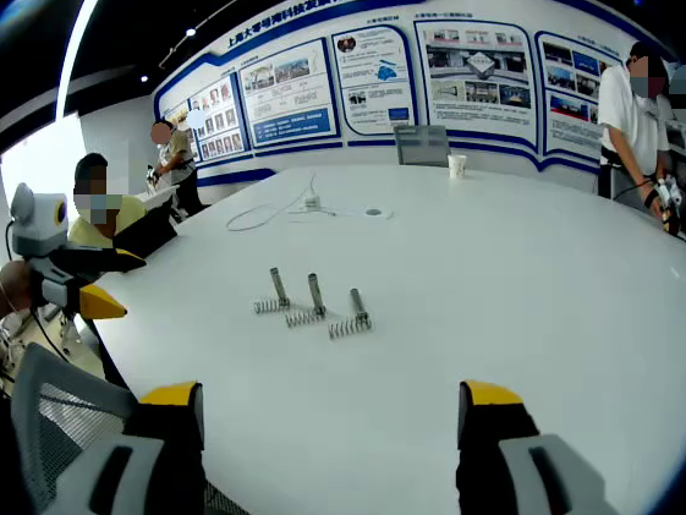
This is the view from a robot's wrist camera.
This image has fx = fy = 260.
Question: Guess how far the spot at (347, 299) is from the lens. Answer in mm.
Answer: 355 mm.

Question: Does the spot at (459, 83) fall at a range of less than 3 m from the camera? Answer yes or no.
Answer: Yes.

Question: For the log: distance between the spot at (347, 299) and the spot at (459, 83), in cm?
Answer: 211 cm.

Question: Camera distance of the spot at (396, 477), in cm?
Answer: 15 cm.

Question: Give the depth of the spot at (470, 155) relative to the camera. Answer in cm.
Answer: 187 cm.

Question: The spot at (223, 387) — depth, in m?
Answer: 0.24 m.

